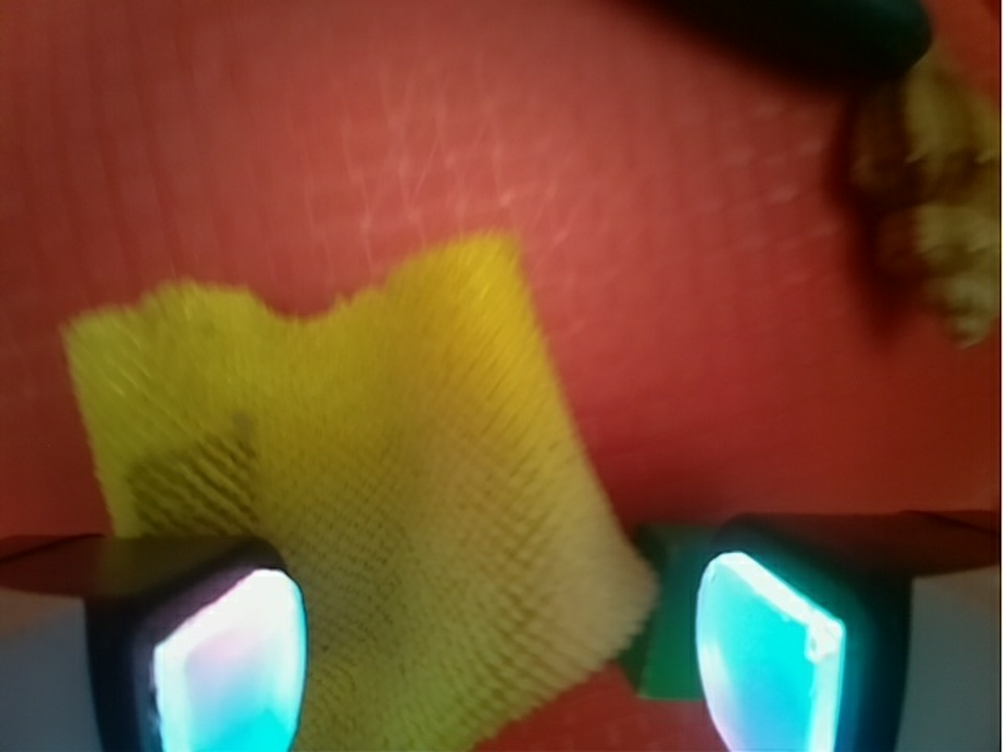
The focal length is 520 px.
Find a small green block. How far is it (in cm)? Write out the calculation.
Pixel: (660, 658)
Opposite edges: (659, 699), (671, 524)
Apparent size = √((671 - 659)² + (699 - 524)²) = 175 px
Real size ≈ 3.5 cm
Distance from the camera = focal length · real size / apparent size = 520 · 3.5 / 175 = 10.4 cm
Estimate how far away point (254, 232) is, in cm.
9.3
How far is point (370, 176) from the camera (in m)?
0.095
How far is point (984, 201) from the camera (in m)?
0.087
